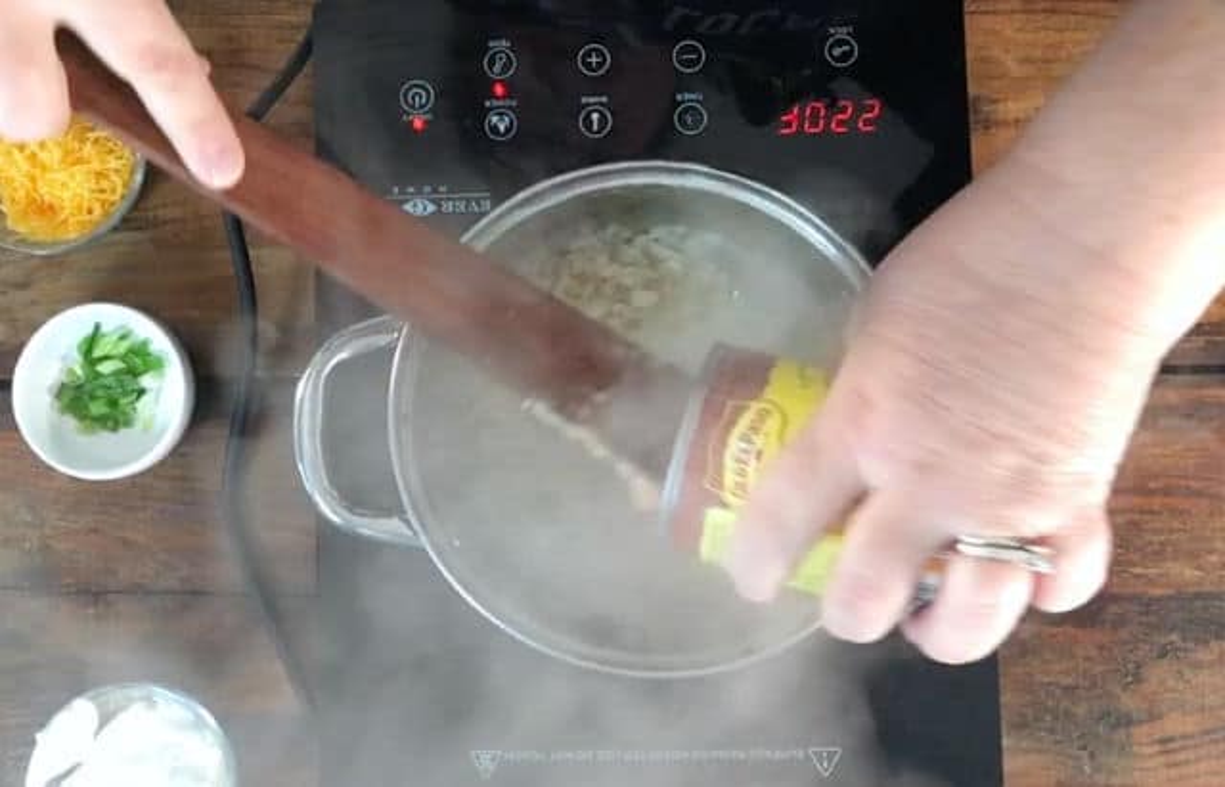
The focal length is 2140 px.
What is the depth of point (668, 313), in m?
0.89
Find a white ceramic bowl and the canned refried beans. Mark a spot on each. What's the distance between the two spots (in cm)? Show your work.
White ceramic bowl: at (66, 429), depth ≈ 93.3 cm
Canned refried beans: at (739, 452), depth ≈ 75.7 cm
Gap in the image plane ≈ 28.4 cm
Depth gap = 93.3 − 75.7 = 17.6 cm
Straight-line distance = √(gap in the image plane² + depth gap²) = √(28.4² + 17.6²) = 33.4 cm
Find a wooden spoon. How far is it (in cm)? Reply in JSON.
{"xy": [420, 274], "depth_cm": 78.6}
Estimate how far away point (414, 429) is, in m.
0.88
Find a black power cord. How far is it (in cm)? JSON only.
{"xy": [245, 403], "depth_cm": 93.0}
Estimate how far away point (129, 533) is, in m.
0.93
